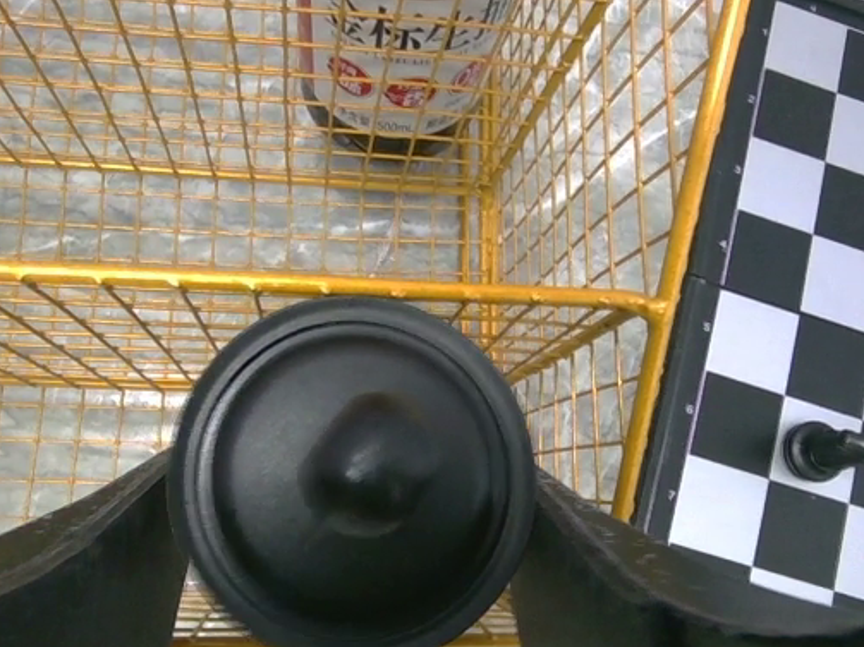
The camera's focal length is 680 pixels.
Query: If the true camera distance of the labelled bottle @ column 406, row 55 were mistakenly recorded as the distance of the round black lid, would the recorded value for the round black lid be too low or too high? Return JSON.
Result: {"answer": "too high"}
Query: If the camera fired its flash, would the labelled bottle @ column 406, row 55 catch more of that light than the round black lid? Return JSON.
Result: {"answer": "no"}
